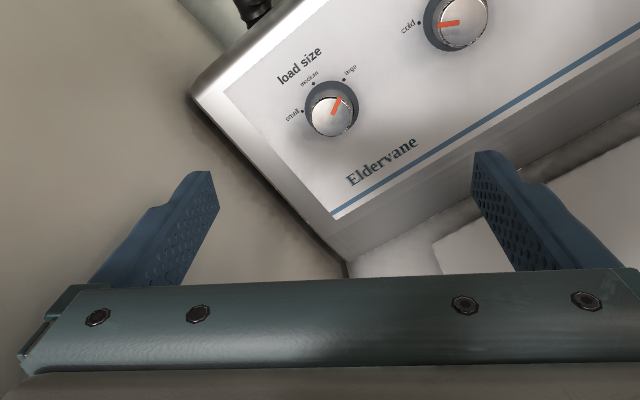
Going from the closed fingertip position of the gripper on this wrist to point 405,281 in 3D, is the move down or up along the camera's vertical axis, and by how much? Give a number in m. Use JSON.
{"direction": "down", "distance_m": 0.024}

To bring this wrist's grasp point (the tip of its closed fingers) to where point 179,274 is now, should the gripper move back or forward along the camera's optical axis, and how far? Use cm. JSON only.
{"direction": "back", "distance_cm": 3.3}

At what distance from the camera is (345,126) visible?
0.825ft

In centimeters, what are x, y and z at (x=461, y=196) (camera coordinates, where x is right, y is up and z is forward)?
(11.5, 0.3, 30.5)

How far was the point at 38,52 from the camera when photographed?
194 mm

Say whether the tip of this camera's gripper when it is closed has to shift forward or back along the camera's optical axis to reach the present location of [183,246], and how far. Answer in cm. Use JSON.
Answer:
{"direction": "back", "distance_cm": 2.9}

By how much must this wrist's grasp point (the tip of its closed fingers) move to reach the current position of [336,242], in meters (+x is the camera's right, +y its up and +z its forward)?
(0.006, -0.046, 0.169)

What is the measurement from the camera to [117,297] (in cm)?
8.0

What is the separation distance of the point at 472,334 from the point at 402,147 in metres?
0.229

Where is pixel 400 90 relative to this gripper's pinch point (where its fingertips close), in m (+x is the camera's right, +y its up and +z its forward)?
(0.047, 0.067, 0.096)

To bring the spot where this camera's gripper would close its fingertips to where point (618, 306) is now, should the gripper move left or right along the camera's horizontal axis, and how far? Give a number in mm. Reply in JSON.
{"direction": "right", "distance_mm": 43}

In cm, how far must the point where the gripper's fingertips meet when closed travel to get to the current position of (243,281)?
10.6

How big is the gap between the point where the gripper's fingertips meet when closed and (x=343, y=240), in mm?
174

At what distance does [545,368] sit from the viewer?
0.186ft

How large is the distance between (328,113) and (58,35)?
0.161 meters

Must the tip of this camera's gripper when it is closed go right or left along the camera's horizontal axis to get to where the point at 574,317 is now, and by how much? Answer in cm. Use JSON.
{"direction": "right", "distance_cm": 3.5}

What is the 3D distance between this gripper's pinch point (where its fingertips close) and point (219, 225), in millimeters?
110

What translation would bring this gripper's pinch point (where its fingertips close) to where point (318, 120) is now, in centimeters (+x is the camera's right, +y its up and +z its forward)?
(-1.0, 4.5, 8.7)

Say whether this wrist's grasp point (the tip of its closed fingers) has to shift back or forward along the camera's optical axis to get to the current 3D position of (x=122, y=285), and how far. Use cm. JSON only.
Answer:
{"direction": "back", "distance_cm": 6.0}

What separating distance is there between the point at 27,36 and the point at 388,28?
0.201 metres
